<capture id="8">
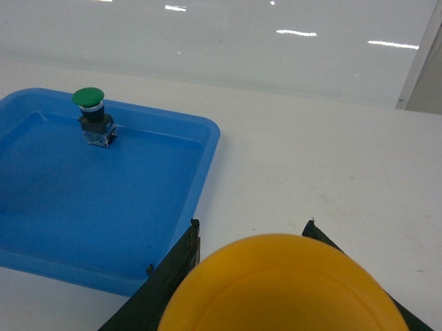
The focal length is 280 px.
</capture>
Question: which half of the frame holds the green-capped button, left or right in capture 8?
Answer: Left

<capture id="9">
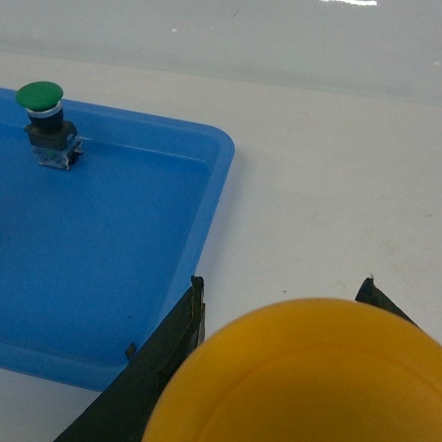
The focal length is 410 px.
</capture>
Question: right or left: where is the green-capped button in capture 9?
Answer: Left

